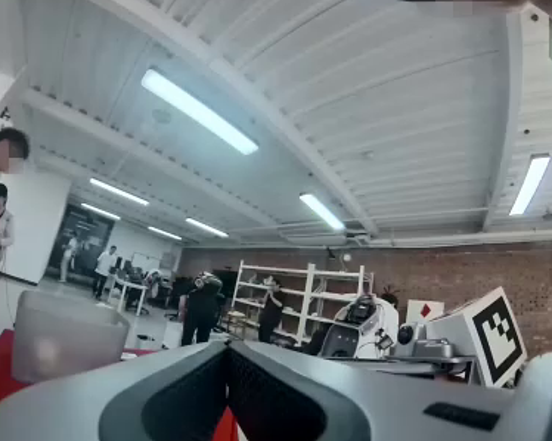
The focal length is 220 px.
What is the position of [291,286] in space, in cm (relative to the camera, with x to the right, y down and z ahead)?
(36.9, 146.7, 488.2)

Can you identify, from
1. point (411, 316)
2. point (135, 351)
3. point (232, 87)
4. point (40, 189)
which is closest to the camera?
point (135, 351)

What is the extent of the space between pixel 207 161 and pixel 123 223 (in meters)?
3.30

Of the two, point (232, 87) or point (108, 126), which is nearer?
point (232, 87)

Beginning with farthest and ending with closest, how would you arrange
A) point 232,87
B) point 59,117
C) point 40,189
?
point 40,189 > point 59,117 > point 232,87

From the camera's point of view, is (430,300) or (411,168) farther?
(430,300)

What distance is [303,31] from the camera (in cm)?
138.9

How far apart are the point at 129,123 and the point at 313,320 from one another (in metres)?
4.79

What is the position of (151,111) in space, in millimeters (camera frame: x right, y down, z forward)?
(-1443, -1356, 2270)

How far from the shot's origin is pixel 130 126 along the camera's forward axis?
8.266 feet

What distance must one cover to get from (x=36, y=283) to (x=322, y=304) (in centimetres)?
696.1

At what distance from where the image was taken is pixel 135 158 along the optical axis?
3.29m

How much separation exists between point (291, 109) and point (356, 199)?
197.2 cm

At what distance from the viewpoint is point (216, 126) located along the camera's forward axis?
1.93 m

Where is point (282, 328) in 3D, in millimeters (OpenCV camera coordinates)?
(201, 2294, 4521)

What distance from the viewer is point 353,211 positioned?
3.64 metres

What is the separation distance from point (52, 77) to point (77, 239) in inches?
165.59

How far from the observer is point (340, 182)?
313.5 cm

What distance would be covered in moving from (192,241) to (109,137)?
3663 millimetres

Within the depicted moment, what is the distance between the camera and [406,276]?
3.94 m

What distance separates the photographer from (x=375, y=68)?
158.8cm

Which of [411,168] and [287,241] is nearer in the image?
[411,168]

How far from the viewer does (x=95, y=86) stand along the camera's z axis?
5.986 feet
